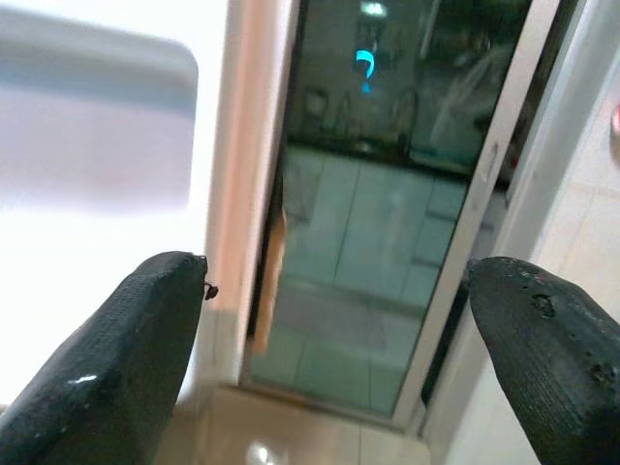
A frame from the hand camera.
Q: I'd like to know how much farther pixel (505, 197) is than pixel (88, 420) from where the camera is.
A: That's about 807 mm.
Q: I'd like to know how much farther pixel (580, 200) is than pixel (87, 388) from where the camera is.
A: That's about 676 mm.
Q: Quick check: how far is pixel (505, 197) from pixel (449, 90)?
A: Estimated: 269 mm.
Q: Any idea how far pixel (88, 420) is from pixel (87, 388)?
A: They're about 5 mm apart.
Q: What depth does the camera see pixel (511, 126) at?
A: Looks like 836 mm.
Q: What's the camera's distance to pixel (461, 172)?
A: That's 915 mm.
